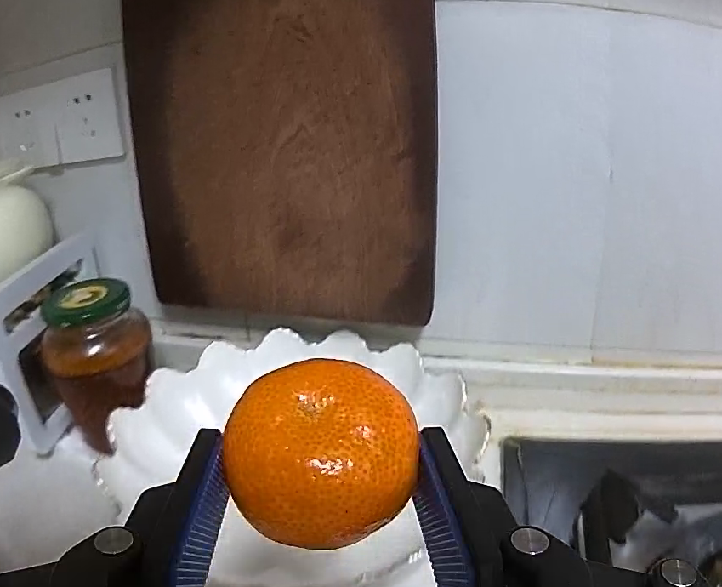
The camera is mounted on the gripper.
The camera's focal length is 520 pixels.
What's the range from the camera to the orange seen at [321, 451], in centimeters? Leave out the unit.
9.8
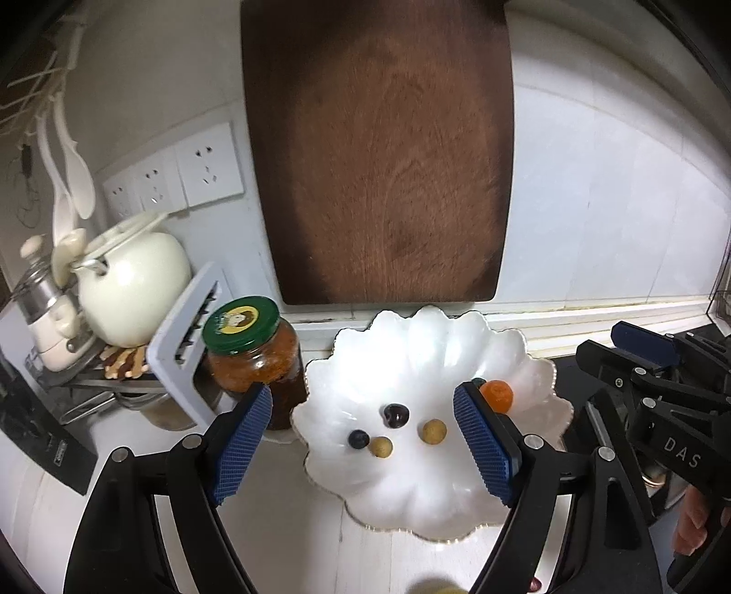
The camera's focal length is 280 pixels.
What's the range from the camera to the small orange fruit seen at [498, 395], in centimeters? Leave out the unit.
27.5
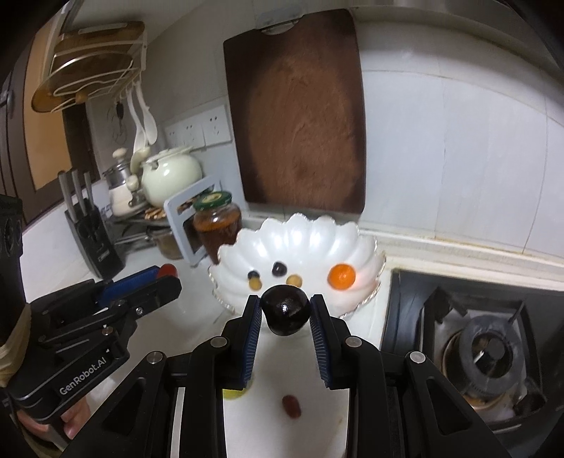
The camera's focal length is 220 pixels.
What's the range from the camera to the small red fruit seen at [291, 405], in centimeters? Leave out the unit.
19.5
